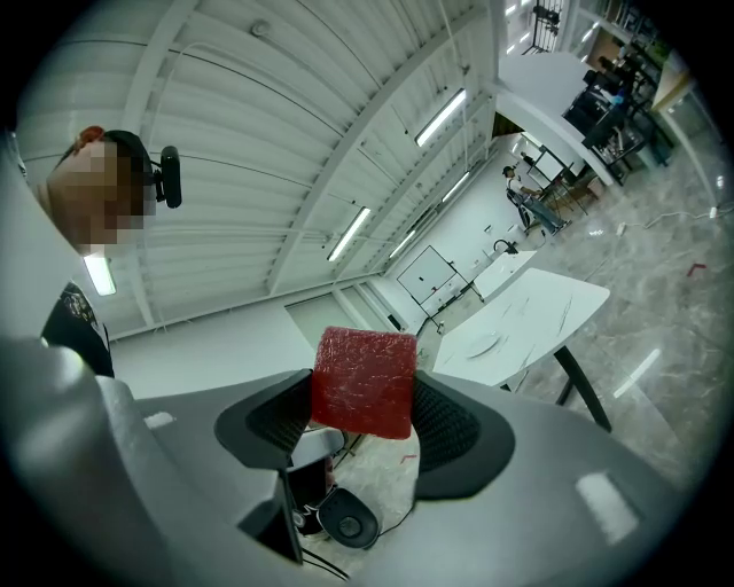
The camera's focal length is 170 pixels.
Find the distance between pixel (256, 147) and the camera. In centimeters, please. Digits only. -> 119.3
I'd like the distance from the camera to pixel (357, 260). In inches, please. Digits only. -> 183.5
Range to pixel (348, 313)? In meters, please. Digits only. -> 4.434
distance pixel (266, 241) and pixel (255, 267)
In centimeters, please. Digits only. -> 52.4
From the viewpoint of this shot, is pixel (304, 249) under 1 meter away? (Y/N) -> N
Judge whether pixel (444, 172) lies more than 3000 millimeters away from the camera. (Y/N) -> Y
